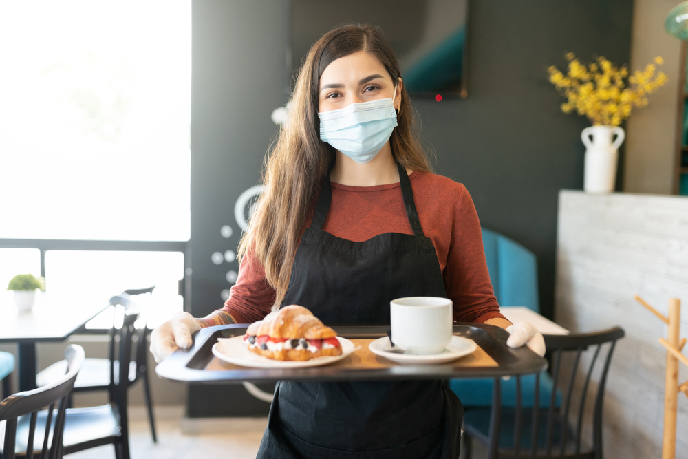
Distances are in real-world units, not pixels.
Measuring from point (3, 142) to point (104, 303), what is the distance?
1.39m

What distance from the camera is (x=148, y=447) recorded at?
2.85m

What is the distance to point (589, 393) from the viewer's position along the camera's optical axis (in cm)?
251

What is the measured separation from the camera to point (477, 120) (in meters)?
3.00

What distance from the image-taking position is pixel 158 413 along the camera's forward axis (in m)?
3.22

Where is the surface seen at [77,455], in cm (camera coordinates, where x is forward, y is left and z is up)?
(275, 142, -121)

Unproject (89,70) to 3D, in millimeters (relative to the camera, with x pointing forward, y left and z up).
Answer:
(3139, 1551, 969)

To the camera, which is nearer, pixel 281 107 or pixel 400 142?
pixel 400 142

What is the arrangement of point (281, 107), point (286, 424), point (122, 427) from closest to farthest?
point (286, 424)
point (122, 427)
point (281, 107)

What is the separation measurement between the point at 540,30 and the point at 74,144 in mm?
2851

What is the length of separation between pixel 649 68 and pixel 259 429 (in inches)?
115

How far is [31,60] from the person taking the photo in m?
3.14

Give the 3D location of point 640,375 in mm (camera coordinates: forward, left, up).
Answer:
(2145, -1234, -608)

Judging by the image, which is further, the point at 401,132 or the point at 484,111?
the point at 484,111

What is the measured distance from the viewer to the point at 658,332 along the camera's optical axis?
2064 mm

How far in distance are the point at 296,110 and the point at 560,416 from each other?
1675 millimetres

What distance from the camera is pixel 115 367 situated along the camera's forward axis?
2771mm

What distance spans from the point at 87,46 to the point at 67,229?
3.68 ft

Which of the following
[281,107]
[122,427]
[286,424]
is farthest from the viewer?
[281,107]

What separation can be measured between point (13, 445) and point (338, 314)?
0.99 meters

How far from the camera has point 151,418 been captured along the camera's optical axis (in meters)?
2.90

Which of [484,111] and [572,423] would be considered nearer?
[572,423]

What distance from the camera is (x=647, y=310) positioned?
2135 millimetres
